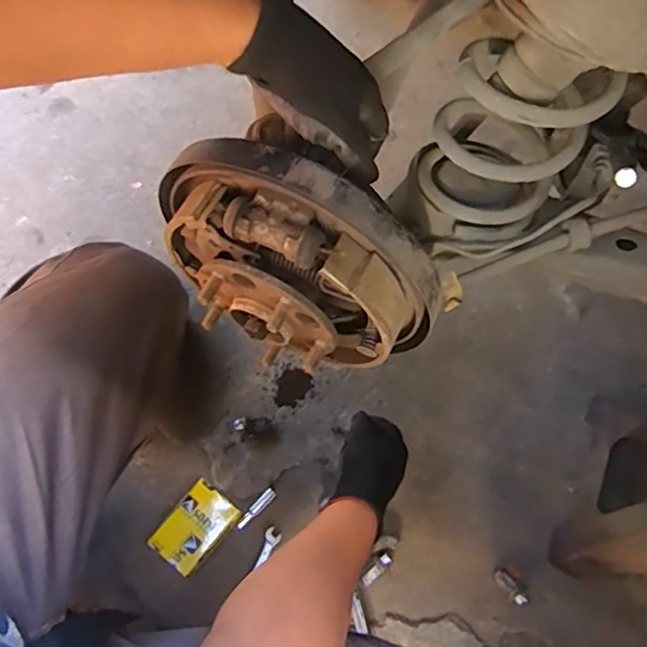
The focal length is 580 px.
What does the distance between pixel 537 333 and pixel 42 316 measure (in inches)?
28.03

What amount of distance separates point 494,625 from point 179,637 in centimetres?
46.8

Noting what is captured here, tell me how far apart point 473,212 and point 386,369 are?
368 millimetres

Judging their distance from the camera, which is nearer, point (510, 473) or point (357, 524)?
point (357, 524)

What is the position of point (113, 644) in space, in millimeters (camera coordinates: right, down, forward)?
(-171, 262, 474)

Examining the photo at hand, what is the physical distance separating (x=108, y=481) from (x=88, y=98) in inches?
32.29

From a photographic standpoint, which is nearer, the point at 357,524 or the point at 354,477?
the point at 357,524

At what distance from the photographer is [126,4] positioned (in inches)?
12.42

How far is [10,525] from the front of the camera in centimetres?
45.0

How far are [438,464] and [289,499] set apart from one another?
220mm

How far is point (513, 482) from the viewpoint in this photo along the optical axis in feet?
2.781

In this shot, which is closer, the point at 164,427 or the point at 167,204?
the point at 167,204

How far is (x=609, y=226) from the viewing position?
53.4 centimetres

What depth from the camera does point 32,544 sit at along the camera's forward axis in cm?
45.3

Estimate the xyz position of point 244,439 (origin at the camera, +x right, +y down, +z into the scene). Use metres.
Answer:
(-0.113, 0.167, 0.831)

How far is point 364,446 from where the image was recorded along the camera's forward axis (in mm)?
607

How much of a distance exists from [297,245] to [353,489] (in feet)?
0.872

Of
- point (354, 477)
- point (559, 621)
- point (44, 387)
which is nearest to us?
point (44, 387)

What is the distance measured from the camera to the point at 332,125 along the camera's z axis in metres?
0.401

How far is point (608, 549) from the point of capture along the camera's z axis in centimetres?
74.4

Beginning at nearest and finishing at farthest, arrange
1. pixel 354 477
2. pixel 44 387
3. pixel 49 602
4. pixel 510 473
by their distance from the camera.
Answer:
pixel 49 602
pixel 44 387
pixel 354 477
pixel 510 473

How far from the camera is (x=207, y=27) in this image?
1.100ft

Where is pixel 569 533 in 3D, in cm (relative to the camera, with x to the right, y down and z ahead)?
(33.4, 28.6, 78.7)
